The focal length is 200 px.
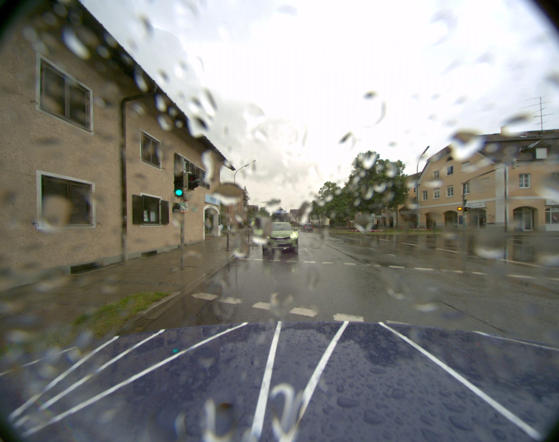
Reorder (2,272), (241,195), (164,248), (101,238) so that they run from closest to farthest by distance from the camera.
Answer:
(2,272) → (101,238) → (164,248) → (241,195)

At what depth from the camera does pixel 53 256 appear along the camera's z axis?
5.07 metres

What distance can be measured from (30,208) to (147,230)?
12.9 feet

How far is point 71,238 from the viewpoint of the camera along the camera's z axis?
18.0 feet

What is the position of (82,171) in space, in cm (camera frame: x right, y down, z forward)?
(-586, -154, 582)

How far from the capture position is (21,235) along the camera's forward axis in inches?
176

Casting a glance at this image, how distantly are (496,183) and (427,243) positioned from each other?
1252 centimetres

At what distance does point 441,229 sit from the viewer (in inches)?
1181

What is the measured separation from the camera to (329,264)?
7.43 metres

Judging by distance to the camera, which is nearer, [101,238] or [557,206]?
[101,238]

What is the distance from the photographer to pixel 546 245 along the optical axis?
21881mm

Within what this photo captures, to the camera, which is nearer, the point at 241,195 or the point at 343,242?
the point at 343,242

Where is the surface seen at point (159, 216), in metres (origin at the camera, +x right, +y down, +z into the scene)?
(-5.75, -0.31, 9.31)

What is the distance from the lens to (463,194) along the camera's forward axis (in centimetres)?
2668

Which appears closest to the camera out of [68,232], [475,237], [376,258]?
[68,232]

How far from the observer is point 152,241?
8797mm

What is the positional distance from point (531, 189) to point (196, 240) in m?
35.0

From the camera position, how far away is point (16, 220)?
4.39 m

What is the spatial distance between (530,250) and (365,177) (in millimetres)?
20694

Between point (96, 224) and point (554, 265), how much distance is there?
129ft

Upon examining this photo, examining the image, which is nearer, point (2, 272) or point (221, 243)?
point (2, 272)

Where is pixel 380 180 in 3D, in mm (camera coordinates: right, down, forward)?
(16043, -6922, 31644)

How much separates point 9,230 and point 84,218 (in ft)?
5.29
